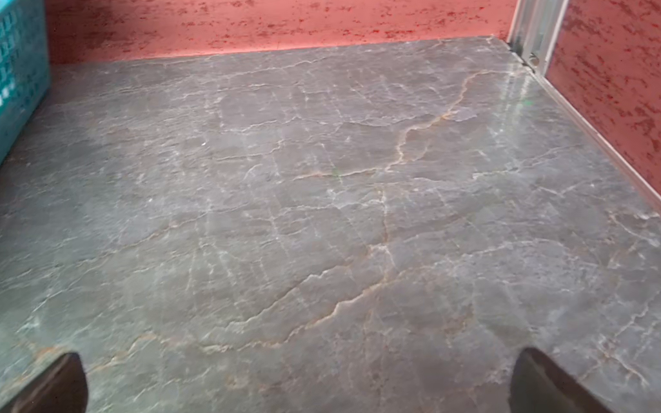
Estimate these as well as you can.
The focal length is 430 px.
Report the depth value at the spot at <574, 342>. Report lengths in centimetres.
23.4 centimetres.
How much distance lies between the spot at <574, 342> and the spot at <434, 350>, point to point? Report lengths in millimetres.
68 millimetres.
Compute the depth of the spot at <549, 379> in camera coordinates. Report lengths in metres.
0.091 metres.
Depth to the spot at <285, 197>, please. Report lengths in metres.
0.291 metres.
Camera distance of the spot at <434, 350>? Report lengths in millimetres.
227 millimetres.
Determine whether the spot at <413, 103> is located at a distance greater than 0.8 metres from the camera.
Nope.
